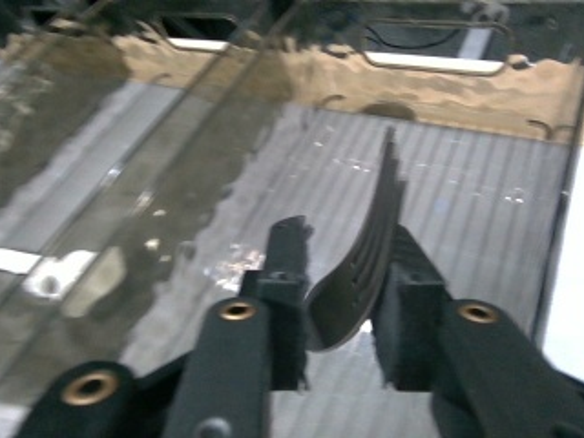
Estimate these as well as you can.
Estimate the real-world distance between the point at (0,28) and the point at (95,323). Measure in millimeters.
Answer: around 399 millimeters
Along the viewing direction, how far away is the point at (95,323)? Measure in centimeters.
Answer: around 16.7 centimeters
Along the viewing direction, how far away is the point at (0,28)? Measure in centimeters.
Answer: around 40.4 centimeters
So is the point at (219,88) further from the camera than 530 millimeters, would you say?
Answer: no
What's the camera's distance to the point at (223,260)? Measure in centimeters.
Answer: around 23.1 centimeters
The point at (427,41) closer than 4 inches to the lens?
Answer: no
